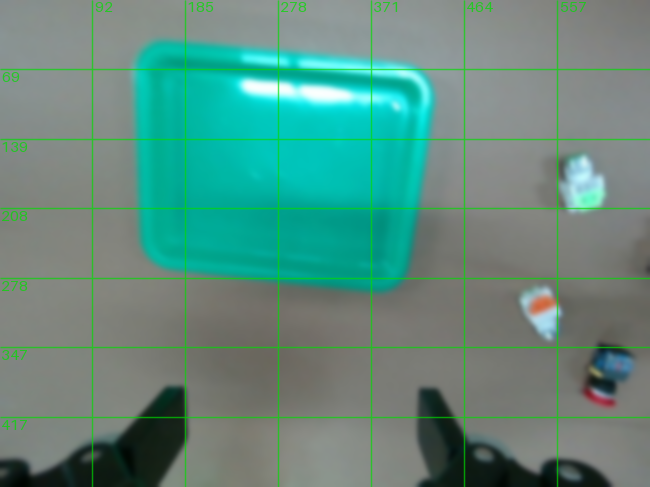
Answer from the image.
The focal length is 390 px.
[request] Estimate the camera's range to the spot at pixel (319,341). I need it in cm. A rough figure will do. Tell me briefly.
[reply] About 55 centimetres.
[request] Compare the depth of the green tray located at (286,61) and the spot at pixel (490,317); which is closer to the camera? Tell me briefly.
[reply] Closer: the green tray located at (286,61)
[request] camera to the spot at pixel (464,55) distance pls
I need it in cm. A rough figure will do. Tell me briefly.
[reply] Estimated at 44 centimetres.
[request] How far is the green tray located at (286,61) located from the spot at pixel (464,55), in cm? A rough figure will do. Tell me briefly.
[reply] That's roughly 20 centimetres.
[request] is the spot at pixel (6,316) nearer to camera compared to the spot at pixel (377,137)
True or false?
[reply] False.
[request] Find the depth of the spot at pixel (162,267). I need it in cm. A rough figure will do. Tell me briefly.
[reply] Close to 53 centimetres.
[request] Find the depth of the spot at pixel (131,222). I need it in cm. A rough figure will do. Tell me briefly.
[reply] Depth: 51 centimetres.
